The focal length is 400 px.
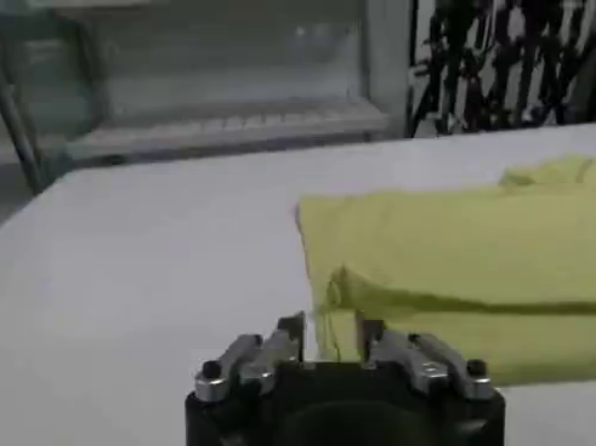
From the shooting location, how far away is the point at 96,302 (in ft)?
1.154

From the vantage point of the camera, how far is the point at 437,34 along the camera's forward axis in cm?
128.6

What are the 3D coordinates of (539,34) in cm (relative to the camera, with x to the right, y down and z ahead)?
(75.4, -58.9, 123.0)

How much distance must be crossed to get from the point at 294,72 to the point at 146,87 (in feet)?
1.680

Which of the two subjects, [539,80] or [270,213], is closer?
[270,213]

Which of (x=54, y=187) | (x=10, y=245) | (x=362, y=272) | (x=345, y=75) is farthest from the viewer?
(x=345, y=75)

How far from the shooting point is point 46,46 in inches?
42.87

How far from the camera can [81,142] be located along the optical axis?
1.112 metres

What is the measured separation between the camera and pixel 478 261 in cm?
35.3

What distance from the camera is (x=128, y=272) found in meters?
0.392

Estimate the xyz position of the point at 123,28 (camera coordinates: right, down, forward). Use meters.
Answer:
(-0.564, -0.629, 1.306)

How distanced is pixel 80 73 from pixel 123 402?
4.295 ft

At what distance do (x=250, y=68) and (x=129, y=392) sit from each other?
1.303 meters

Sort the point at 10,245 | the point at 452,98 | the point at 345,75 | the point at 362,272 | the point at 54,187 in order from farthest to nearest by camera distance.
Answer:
the point at 345,75 → the point at 452,98 → the point at 54,187 → the point at 10,245 → the point at 362,272

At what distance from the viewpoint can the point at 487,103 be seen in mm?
1282

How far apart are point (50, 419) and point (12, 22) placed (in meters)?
1.061

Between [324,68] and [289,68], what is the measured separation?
0.406 ft

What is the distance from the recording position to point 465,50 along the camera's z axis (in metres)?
1.165

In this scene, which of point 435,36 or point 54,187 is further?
point 435,36

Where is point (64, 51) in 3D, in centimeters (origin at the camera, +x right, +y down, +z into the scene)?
(-68.1, -50.2, 118.4)

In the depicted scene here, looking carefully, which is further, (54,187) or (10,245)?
(54,187)

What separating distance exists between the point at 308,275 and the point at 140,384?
0.527 ft

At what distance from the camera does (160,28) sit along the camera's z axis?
4.316 feet
